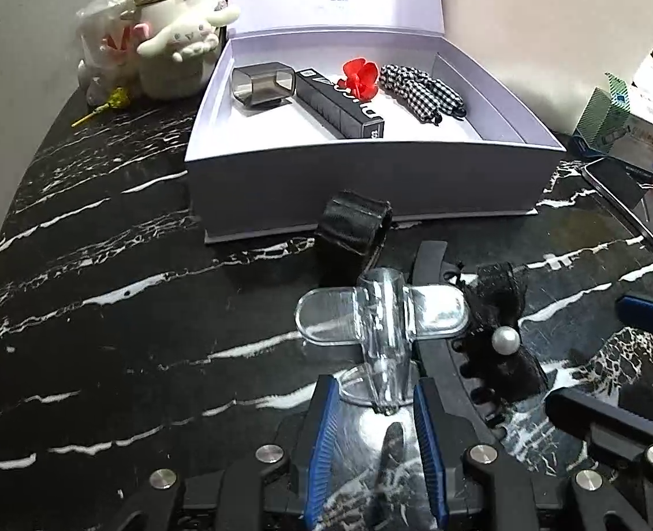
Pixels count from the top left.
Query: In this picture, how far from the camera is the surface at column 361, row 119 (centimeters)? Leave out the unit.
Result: 23.3
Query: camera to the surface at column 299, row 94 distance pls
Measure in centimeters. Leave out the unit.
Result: 29.7
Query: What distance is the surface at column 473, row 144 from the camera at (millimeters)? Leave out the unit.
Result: 172
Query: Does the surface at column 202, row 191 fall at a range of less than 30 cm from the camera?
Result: Yes.
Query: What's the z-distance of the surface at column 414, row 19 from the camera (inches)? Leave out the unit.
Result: 11.8
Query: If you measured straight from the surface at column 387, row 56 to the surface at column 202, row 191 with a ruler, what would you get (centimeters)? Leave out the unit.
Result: 26.9
